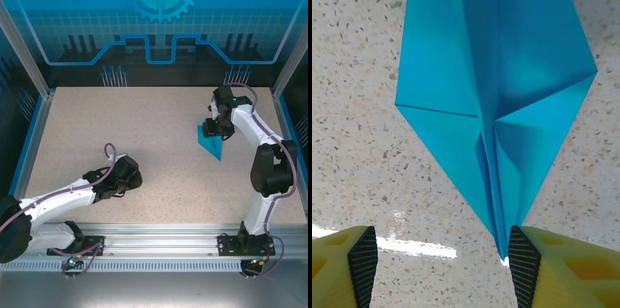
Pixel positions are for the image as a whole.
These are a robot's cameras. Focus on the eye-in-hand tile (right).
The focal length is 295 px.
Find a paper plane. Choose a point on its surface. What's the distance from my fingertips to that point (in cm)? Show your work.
Where the fingertips would meet: at (442, 240), depth ≈ 9.3 cm
Paper plane: at (497, 76), depth ≈ 16.1 cm
Ahead = object depth - fingertip depth = 16.1 - 9.3 = 6.8 cm
Right of the fingertips ≈ 3.1 cm
Down from the fingertips ≈ -6.4 cm
Total distance = √(ahead² + right² + down²) = √(6.8² + 3.1² + (-6.4)²) = 9.8 cm
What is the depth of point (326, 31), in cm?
18.8
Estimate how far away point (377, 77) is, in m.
0.191
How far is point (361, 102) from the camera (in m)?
0.195
